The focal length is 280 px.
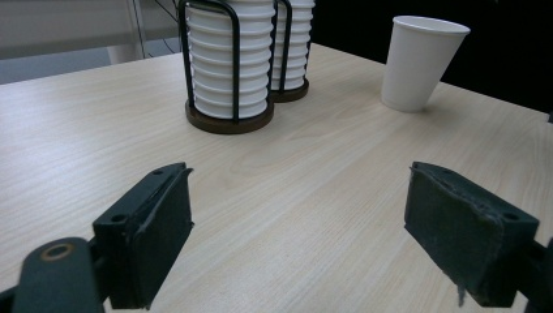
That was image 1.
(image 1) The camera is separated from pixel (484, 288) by 7.0 cm.
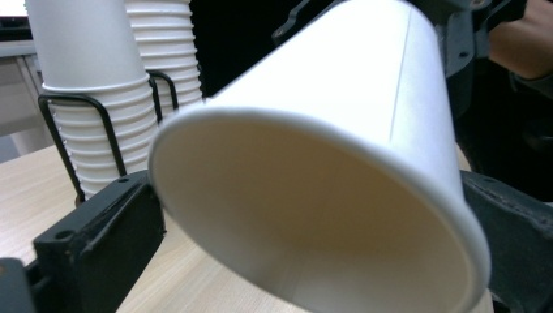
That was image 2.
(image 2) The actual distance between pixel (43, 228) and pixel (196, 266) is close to 17.1 cm.
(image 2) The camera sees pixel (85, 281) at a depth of 6.1 cm.
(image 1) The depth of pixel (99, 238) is 6.5 cm.
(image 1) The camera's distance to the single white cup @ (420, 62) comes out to 34.3 cm.
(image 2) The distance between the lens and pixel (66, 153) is 26.9 cm.
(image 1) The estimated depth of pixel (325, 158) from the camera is 28.9 cm.
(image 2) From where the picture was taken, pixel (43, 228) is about 27.8 cm away.
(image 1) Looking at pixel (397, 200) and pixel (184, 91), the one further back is pixel (184, 91).
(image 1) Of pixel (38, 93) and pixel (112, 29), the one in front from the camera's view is pixel (38, 93).
